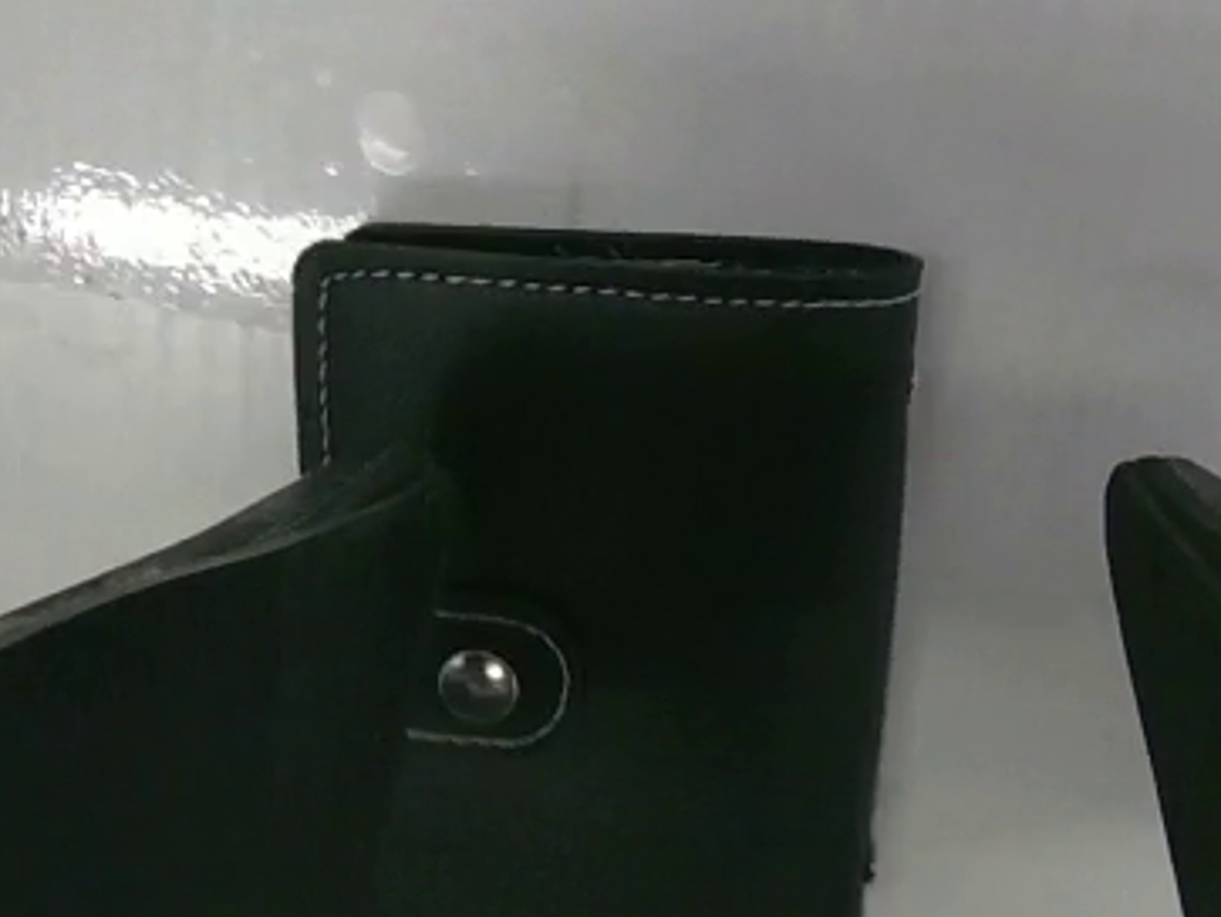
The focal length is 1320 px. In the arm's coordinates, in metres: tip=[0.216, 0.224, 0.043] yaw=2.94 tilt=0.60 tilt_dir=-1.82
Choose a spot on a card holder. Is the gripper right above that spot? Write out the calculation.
Card holder: at (662, 416)
Spot straight below the gripper: (783, 451)
Gap right in the picture ≈ -0.014 m
Gap up in the picture ≈ 0.005 m
Picture right, in the arm's axes = (cos(yaw), sin(yaw)) = (cos(2.94), sin(2.94)) = (-0.980, 0.200)
Picture up, in the arm's axes = (-sin(yaw), cos(yaw)) = (-0.200, -0.980)
Move = gap right * picture right + gap up * picture up = -0.014 * (-0.980, 0.200) + 0.005 * (-0.200, -0.980) = (0.013, -0.008) m
Goal = tip + move = (0.216, 0.224) + (0.013, -0.008) = (0.229, 0.216) m
Length of the move = sqrt(0.013^2 + (-0.008)^2) = 0.015 m
Lined up (within 0.02 m)? 0.015 < 0.02, so yes
